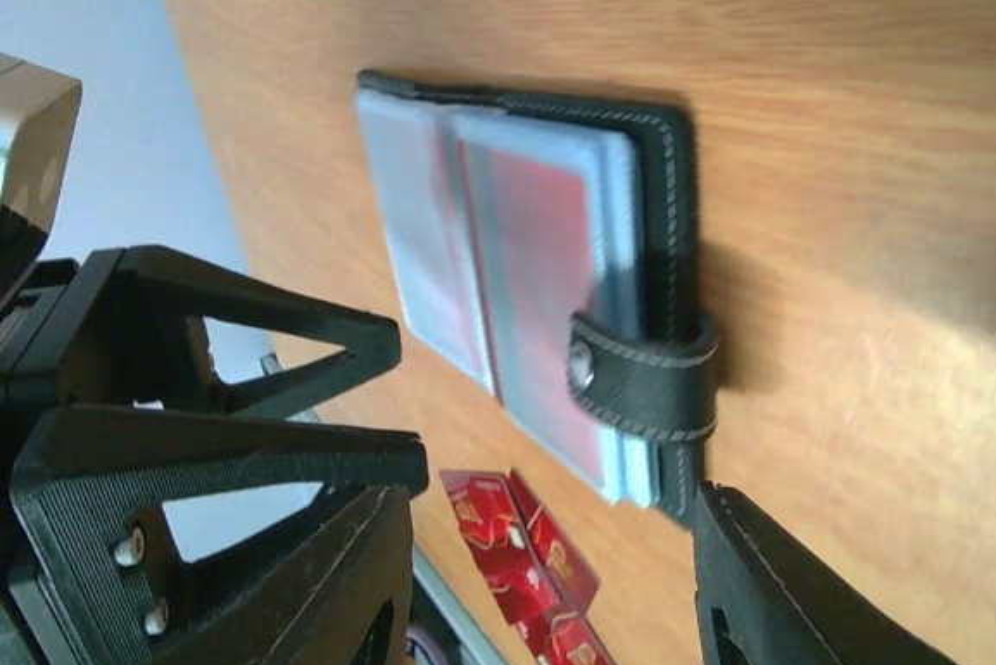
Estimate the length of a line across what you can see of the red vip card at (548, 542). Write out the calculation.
Actual size ≈ 4.8 cm
Opposite edges: (513, 495), (591, 600)
Size in pixels = √((591 - 513)² + (600 - 495)²) = 131 px
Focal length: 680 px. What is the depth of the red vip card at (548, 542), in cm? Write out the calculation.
Depth = focal length × actual size / size in pixels = 680 × 4.8 / 131 = 24.9 cm
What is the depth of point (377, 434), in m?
0.16
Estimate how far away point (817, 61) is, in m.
0.10
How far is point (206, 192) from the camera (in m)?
0.64
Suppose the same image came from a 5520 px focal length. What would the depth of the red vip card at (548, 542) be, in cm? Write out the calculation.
Depth = focal length × actual size / size in pixels = 5520 × 4.8 / 131 = 202.3 cm
